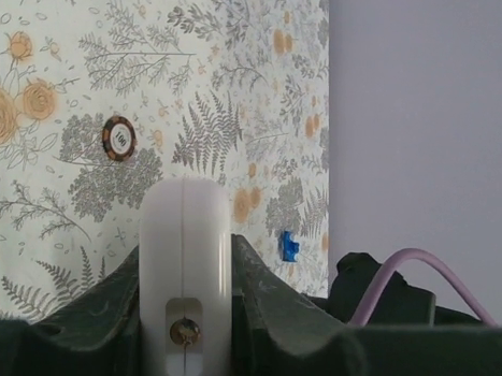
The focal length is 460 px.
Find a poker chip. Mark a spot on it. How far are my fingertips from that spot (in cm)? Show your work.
Where the fingertips would meet: pixel (198, 243), depth ≈ 14.9 cm
Poker chip: pixel (118, 136), depth ≈ 40.4 cm
Ahead = object depth - fingertip depth = 40.4 - 14.9 = 25.5 cm
Right of the fingertips ≈ -7.3 cm
Down from the fingertips ≈ -6.1 cm
Distance = √(ahead² + right² + down²) = √(25.5² + (-7.3)² + (-6.1)²) = 27.2 cm
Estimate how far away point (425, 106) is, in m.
0.843
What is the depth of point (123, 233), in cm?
41.7
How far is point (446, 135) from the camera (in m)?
0.829
